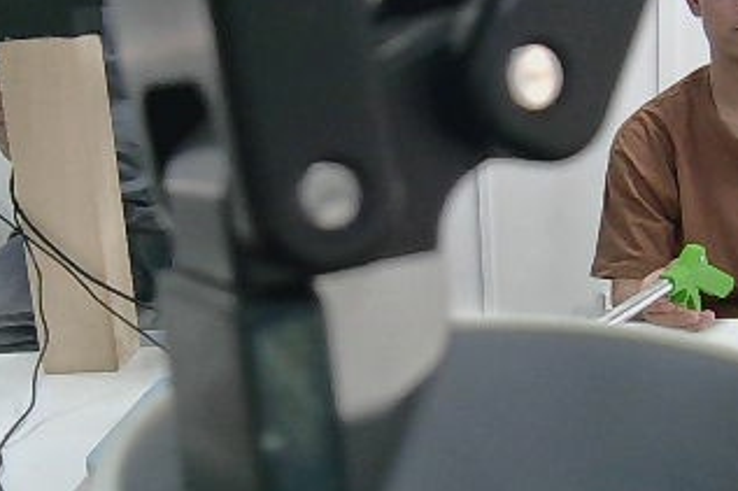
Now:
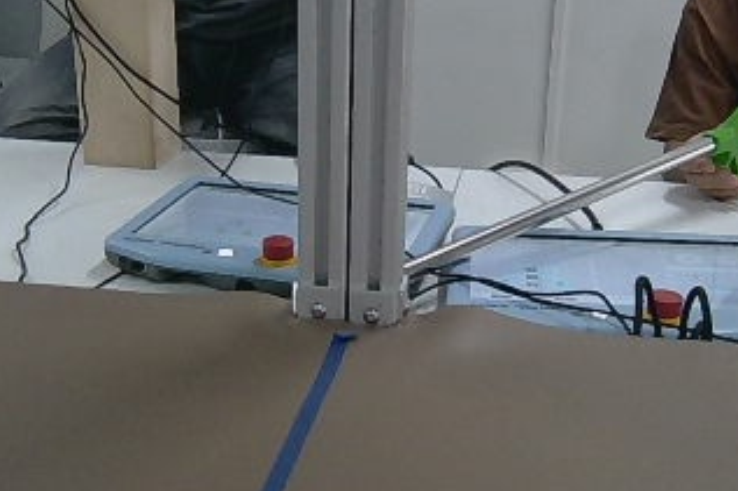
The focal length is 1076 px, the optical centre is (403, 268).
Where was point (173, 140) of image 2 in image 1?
[133, 338]
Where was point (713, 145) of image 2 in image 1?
[670, 285]
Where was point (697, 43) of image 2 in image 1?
[627, 182]
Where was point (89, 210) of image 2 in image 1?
[60, 424]
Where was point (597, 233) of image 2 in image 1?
hidden
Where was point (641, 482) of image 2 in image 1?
out of view
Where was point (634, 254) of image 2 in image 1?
hidden
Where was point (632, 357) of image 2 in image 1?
out of view
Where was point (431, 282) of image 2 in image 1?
hidden
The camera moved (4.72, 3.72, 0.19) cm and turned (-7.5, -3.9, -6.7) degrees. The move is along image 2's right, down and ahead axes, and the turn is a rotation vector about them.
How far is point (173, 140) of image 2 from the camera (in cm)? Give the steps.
Match in image 1: (133, 338)
Lens distortion: small
Without the rotation = (133, 338) rotated by (7.5, 3.9, 6.7) degrees = (211, 170)
Shift in x = 211 - 173 = 38 px
Pixels from centre = 211 - 403 = -192 px
Depth = (focal length * move right - pixels from centre * move ahead) / shift = (1076 * 4.72 - (-192) * 0.19) / 38 = (5078.72 - (-36.48)) / 38 = 5115.2 / 38 = 134.6 cm
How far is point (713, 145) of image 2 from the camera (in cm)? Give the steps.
Match in image 1: (670, 285)
Lens distortion: small
Without the rotation = (670, 285) rotated by (7.5, 3.9, 6.7) degrees = (755, 179)
Shift in x = 755 - 713 = 42 px
Pixels from centre = 755 - 403 = 352 px
Depth = (focal length * move right - pixels from centre * move ahead) / shift = (1076 * 4.72 - 352 * 0.19) / 42 = (5078.72 - 66.88) / 42 = 5011.84 / 42 = 119.3 cm
